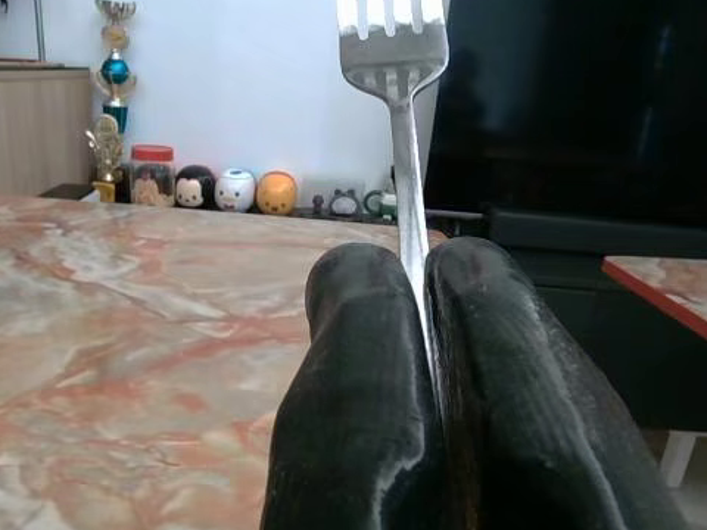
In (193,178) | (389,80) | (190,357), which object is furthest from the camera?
(193,178)

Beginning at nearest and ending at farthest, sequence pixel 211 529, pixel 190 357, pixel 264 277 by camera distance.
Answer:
pixel 211 529
pixel 190 357
pixel 264 277

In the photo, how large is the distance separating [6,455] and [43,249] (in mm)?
383

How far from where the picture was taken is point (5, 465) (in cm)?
31.0

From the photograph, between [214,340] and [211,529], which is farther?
[214,340]

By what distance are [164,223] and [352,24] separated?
2.395 feet

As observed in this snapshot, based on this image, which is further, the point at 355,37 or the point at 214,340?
the point at 214,340

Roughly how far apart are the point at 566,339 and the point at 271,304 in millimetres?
498

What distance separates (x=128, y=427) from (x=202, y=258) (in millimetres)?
330

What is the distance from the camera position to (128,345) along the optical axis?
0.453 meters

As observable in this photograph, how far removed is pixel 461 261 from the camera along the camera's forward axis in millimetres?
88

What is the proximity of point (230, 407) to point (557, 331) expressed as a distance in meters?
0.346

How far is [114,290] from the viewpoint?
55.2cm

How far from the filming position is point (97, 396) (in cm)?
38.3

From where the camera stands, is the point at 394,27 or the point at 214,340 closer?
the point at 394,27

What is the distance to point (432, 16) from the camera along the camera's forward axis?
0.125m

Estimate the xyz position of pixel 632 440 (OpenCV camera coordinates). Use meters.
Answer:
(0.029, 0.019, 0.063)

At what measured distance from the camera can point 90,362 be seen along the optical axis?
1.388 feet

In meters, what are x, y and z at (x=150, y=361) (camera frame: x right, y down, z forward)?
(-0.151, 0.073, 0.434)

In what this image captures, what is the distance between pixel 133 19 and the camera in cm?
141.8

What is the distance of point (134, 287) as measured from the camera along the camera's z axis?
1.852ft

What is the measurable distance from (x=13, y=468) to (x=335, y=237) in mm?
554

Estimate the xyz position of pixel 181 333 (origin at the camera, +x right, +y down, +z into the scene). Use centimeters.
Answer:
(-14.2, 5.7, 48.3)
